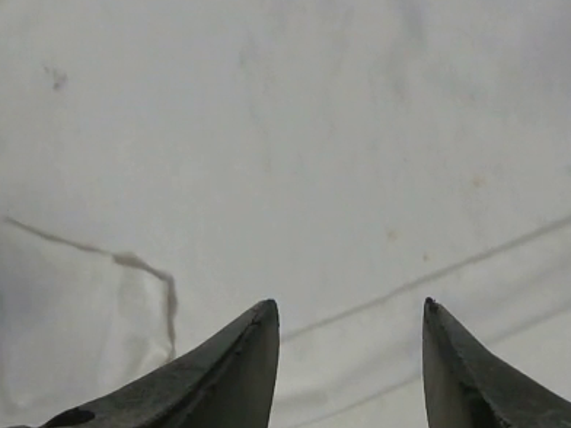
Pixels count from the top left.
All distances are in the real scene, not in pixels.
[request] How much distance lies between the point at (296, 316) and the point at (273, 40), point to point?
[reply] 14.7 cm.
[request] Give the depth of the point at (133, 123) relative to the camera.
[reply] 36.2 cm.
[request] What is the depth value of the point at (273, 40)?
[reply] 29.2 cm.
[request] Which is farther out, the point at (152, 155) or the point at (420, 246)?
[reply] The point at (152, 155).
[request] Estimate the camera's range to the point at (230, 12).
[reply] 30.3 cm.
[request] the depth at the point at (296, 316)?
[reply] 32.1 cm.
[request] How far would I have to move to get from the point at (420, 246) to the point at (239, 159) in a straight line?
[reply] 11.3 cm.
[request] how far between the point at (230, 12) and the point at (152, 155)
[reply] 10.1 cm.
